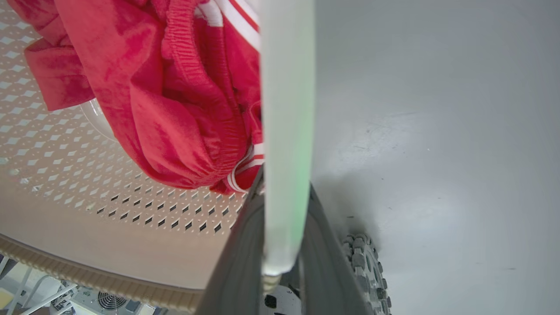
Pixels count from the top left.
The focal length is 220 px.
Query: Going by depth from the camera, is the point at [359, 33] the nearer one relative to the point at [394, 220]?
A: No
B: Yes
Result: B
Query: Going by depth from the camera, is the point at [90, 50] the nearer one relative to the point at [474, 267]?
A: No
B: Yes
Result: B
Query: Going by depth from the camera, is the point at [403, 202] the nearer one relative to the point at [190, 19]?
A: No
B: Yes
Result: A
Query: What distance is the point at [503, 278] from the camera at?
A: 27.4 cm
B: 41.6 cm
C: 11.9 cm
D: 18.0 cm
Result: B
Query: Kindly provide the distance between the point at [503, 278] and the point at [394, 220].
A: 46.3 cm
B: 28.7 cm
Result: B
